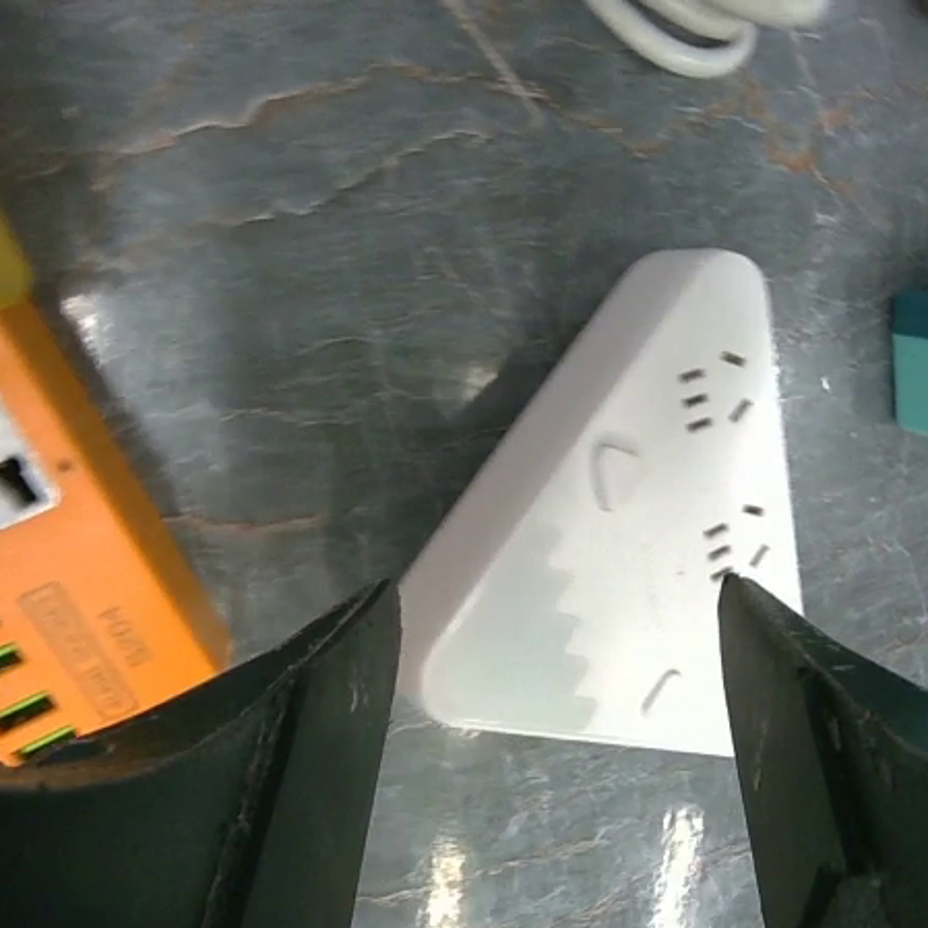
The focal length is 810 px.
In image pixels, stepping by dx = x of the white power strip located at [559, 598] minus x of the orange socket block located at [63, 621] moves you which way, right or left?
right
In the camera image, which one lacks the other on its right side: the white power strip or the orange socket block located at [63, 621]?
the white power strip
